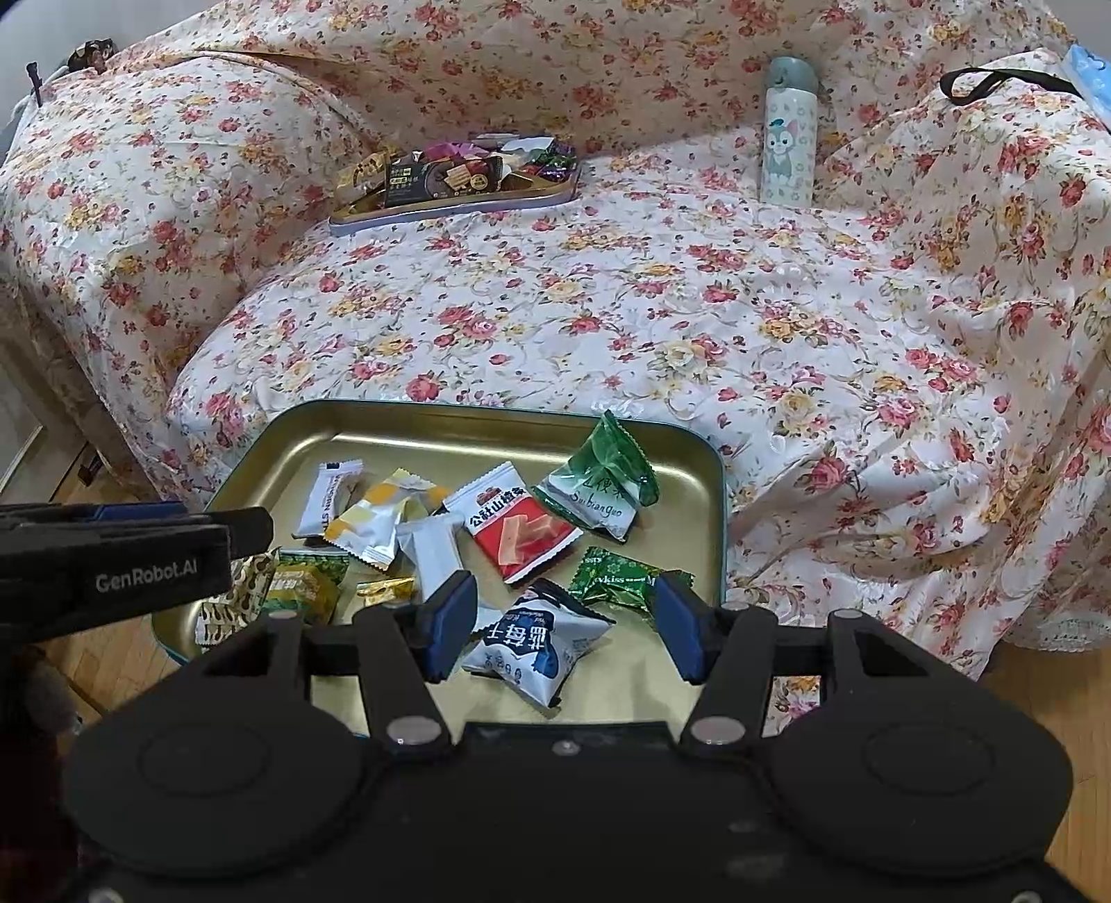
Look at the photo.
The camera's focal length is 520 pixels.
The floral cover has a depth from the camera of 38.7 centimeters.
The green pouch has a width of 5.5 centimeters.
From where the picture was taken, the gold tin tray is about 29.5 centimeters away.
Comparing how far the pale cartoon bottle and the green pouch are from the camera, the farther is the pale cartoon bottle.
